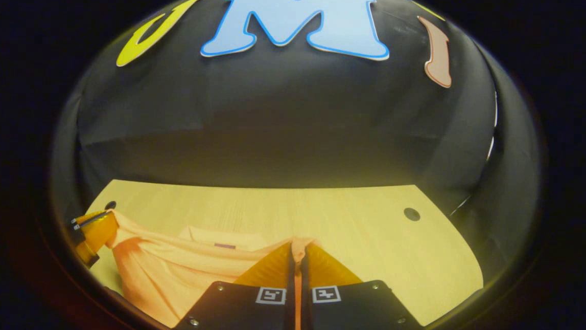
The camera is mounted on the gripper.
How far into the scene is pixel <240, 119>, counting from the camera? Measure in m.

0.294m.

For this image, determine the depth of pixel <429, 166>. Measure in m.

0.413m.

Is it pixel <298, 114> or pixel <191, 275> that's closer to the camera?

Pixel <191, 275>.

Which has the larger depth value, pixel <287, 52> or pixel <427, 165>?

Pixel <427, 165>.

